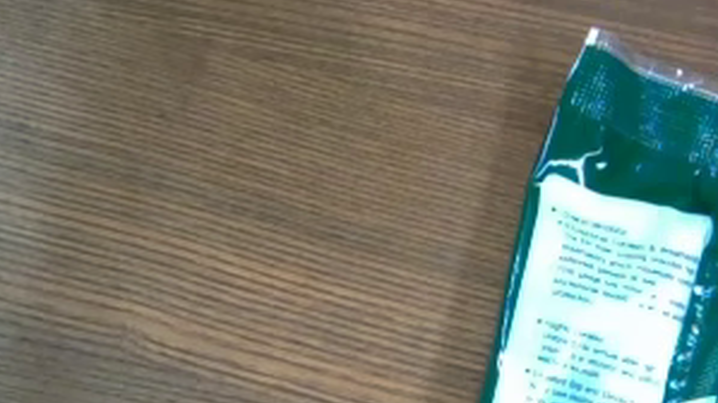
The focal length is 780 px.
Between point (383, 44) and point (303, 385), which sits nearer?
point (303, 385)

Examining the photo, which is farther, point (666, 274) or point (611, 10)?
point (611, 10)

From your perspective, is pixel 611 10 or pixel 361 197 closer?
pixel 361 197

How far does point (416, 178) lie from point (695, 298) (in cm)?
8.9

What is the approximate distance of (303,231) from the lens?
245 mm

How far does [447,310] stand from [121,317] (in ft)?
0.33

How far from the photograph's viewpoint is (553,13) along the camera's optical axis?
0.28 meters

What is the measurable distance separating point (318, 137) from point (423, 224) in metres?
0.04

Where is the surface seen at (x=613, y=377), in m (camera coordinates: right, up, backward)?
(0.073, -0.052, -0.244)

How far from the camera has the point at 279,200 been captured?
245mm

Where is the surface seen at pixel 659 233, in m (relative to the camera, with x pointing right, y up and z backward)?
(0.088, -0.011, -0.257)

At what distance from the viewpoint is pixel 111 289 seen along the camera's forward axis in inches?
9.00

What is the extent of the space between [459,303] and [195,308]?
0.08 m

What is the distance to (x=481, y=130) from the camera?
263 millimetres

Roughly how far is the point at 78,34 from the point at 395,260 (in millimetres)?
122

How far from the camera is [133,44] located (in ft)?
0.80

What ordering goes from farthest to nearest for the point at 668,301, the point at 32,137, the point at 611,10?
the point at 611,10
the point at 668,301
the point at 32,137

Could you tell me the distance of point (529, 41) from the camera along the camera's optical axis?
27.2 cm

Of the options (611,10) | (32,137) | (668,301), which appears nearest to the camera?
(32,137)

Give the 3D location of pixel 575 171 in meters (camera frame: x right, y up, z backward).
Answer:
(0.064, 0.008, -0.257)

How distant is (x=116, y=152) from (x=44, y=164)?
23 millimetres

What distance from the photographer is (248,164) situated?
245 millimetres

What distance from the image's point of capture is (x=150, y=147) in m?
0.24
